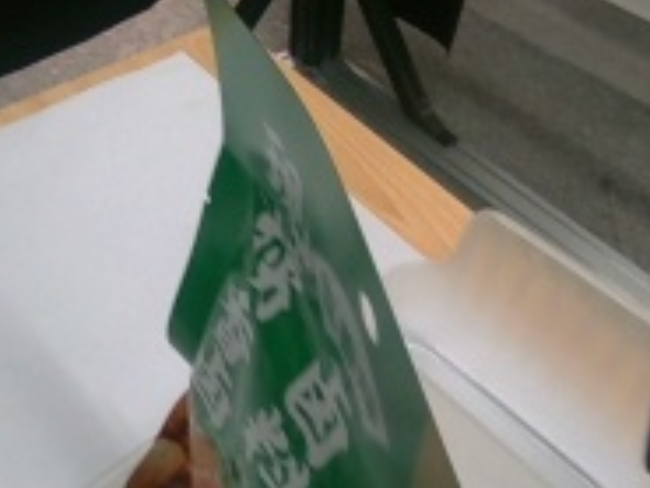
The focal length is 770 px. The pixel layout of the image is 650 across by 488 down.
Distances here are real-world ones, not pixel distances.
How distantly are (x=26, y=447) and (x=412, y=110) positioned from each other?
50.15 inches

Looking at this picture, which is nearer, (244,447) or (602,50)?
(244,447)

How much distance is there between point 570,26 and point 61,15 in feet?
3.66

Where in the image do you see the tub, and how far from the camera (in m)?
[528,331], 0.334 m

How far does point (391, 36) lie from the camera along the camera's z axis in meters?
1.50

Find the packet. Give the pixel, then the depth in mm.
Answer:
(310, 451), 155 mm

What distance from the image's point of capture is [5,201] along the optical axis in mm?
430

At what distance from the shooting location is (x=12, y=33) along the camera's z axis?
1301 millimetres

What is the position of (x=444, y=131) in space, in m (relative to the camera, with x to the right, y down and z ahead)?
(0.224, -0.214, 1.518)

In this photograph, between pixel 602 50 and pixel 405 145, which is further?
pixel 602 50

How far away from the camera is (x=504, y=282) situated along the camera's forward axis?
1.094 feet

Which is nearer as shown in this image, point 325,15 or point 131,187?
point 131,187

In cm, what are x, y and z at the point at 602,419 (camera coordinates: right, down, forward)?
(11.4, 7.3, 32.7)

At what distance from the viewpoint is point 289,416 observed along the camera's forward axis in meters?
0.16

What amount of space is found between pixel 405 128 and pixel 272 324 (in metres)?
1.41

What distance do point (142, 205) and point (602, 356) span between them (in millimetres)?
256

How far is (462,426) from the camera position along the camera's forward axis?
35.3 cm

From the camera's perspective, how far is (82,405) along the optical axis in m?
0.35

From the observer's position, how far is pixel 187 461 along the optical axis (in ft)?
0.94
